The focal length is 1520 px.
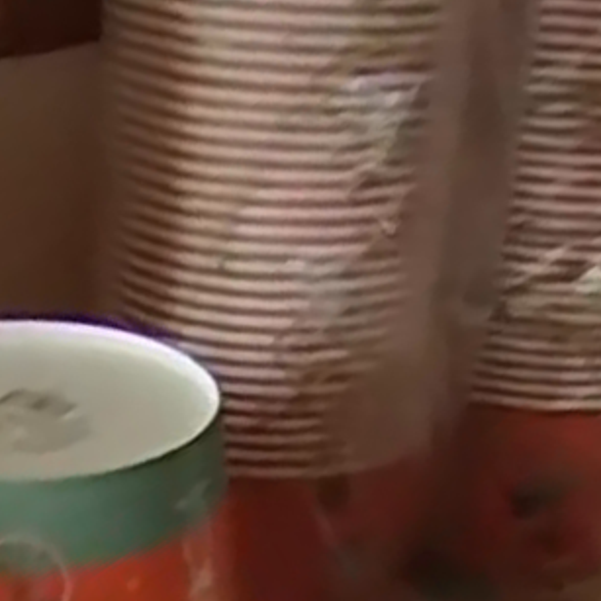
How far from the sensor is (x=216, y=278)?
0.652 m

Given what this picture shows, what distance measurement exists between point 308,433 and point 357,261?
8.6 centimetres

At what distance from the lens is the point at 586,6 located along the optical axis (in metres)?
0.705

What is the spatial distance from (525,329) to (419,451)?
0.327 feet

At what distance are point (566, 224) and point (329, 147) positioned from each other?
15.7 cm

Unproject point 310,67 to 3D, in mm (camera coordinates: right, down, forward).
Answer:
(4, -93, 611)

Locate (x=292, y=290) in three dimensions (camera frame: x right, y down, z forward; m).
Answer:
(-0.003, -0.004, 0.644)

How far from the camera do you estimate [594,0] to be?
701 millimetres

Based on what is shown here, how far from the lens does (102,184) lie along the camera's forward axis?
702mm

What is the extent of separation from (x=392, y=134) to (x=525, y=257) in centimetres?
15.1

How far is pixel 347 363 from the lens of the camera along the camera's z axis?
2.151 ft

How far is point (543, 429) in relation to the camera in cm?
78.0

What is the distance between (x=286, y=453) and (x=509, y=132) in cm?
17.2

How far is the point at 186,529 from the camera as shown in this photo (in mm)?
465

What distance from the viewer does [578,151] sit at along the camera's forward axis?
722mm

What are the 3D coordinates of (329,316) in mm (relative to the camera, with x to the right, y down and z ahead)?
(12, 7, 645)

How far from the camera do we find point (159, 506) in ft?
1.489
